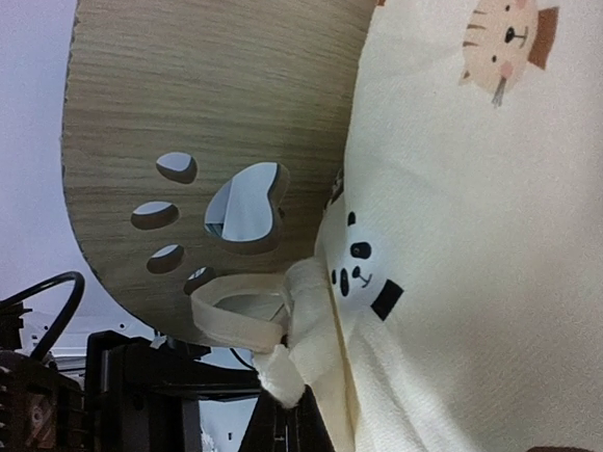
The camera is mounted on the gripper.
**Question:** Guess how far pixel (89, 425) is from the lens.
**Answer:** Maybe 125 millimeters.

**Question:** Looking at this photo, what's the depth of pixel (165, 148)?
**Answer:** Maybe 120 millimeters.

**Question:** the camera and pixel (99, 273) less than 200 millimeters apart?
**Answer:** yes

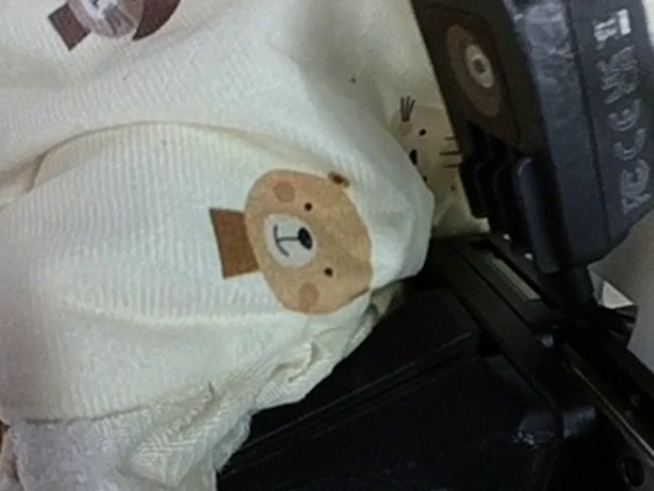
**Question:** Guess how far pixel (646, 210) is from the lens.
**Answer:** Maybe 85 millimeters.

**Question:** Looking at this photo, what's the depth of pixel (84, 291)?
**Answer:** Maybe 82 millimeters.

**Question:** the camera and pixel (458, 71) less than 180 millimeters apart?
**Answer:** yes

